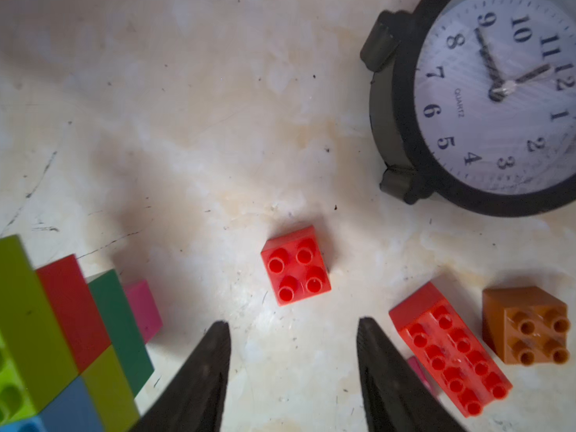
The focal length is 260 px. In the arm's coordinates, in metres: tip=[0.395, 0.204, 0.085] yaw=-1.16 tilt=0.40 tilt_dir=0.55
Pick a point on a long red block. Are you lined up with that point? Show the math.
Long red block: pixel (448, 349)
Where the gripper would land: (296, 287)
Gap right in the image ~ 0.084 m
Gap up in the image ~ -0.031 m
Image right, in the arm's axes = (cos(yaw), sin(yaw)) = (cos(-1.16), sin(-1.16)) = (0.399, -0.917)
Image up, in the arm's axes = (-sin(yaw), cos(yaw)) = (0.917, 0.399)
Move = gap right * image right + gap up * image up = 0.084 * (0.399, -0.917) + (-0.031) * (0.917, 0.399) = (0.005, -0.089) m
Target = tip + move = (0.395, 0.204) + (0.005, -0.089) = (0.400, 0.115) m
Distance to move = sqrt(0.005**2 + (-0.089)**2) = 0.089 m
Lined up (within 0.02 m)? 0.089 >= 0.02, so no
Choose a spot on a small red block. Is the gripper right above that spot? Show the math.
Small red block: pixel (296, 265)
Where the gripper would land: (296, 287)
Gap right in the image ~ -0.001 m
Gap up in the image ~ 0.011 m
Image right, in the arm's axes = (cos(yaw), sin(yaw)) = (cos(-1.16), sin(-1.16)) = (0.399, -0.917)
Image up, in the arm's axes = (-sin(yaw), cos(yaw)) = (0.917, 0.399)
Move = gap right * image right + gap up * image up = -0.001 * (0.399, -0.917) + 0.011 * (0.917, 0.399) = (0.010, 0.005) m
Target = tip + move = (0.395, 0.204) + (0.010, 0.005) = (0.405, 0.209) m
Distance to move = sqrt(0.010**2 + 0.005**2) = 0.011 m
Lined up (within 0.02 m)? 0.011 < 0.02, so yes
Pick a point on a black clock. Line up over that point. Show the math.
Black clock: pixel (521, 84)
Where the gripper would land: (296, 287)
Gap right in the image ~ 0.101 m
Gap up in the image ~ 0.096 m
Image right, in the arm's axes = (cos(yaw), sin(yaw)) = (cos(-1.16), sin(-1.16)) = (0.399, -0.917)
Image up, in the arm's axes = (-sin(yaw), cos(yaw)) = (0.917, 0.399)
Move = gap right * image right + gap up * image up = 0.101 * (0.399, -0.917) + 0.096 * (0.917, 0.399) = (0.128, -0.054) m
Target = tip + move = (0.395, 0.204) + (0.128, -0.054) = (0.523, 0.150) m
Distance to move = sqrt(0.128**2 + (-0.054)**2) = 0.139 m
Lined up to begin with (within 0.02 m)? 0.139 >= 0.02, so no
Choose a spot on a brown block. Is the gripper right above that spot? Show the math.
Brown block: pixel (525, 325)
Where the gripper would land: (296, 287)
Gap right in the image ~ 0.122 m
Gap up in the image ~ -0.016 m
Image right, in the arm's axes = (cos(yaw), sin(yaw)) = (cos(-1.16), sin(-1.16)) = (0.399, -0.917)
Image up, in the arm's axes = (-sin(yaw), cos(yaw)) = (0.917, 0.399)
Move = gap right * image right + gap up * image up = 0.122 * (0.399, -0.917) + (-0.016) * (0.917, 0.399) = (0.034, -0.118) m
Target = tip + move = (0.395, 0.204) + (0.034, -0.118) = (0.429, 0.086) m
Distance to move = sqrt(0.034**2 + (-0.118)**2) = 0.123 m
Lined up (within 0.02 m)? 0.123 >= 0.02, so no
